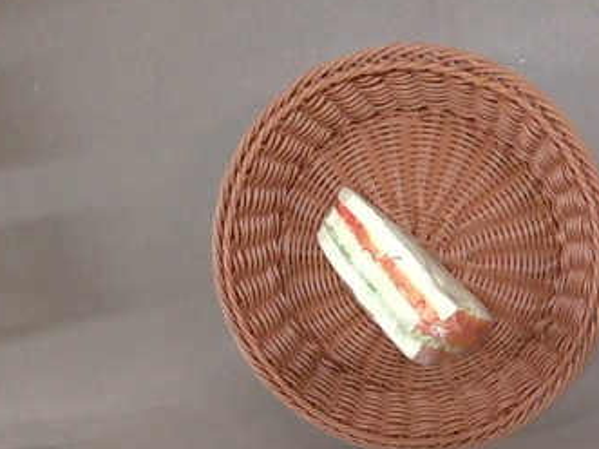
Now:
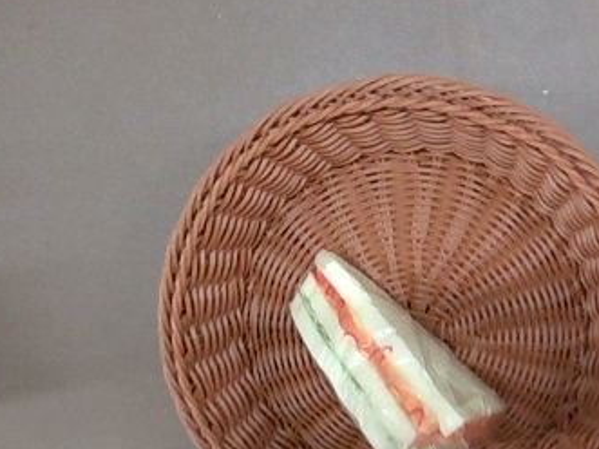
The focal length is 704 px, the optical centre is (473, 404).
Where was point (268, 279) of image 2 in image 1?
[299, 215]
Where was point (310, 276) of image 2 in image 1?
[333, 210]
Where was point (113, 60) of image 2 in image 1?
[176, 37]
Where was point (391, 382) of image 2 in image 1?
[400, 282]
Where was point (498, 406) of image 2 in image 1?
[487, 316]
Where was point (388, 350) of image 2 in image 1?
[397, 259]
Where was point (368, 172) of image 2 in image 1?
[380, 126]
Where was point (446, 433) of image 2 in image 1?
[443, 318]
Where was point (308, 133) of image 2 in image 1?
[334, 90]
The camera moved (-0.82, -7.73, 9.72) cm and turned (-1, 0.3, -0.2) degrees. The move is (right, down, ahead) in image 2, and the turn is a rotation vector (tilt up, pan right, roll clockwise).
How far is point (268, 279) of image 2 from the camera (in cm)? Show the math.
Match in image 1: (299, 215)
Lens distortion: small
With the camera's turn undone = (299, 215) rotated by (1, -0.3, 0.2) degrees = (295, 201)
Disparity in y = 201 - 279 = -78 px
Pixels from centre = 201 - 404 = -203 px
Depth = (focal length * move down - pixels from centre * move ahead) / disparity = (704 * (-7.73) - (-203) * 9.72) / (-78) = (-5441.92 - (-1973.16)) / (-78) = -3468.76 / (-78) = 44.5 cm
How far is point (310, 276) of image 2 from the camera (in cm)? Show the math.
Match in image 1: (333, 210)
Lens distortion: small
With the camera's turn undone = (333, 210) rotated by (1, -0.3, 0.2) degrees = (329, 196)
Disparity in y = 196 - 276 = -80 px
Pixels from centre = 196 - 404 = -208 px
Depth = (focal length * move down - pixels from centre * move ahead) / disparity = (704 * (-7.73) - (-208) * 9.72) / (-80) = (-5441.92 - (-2021.76)) / (-80) = -3420.16 / (-80) = 42.8 cm
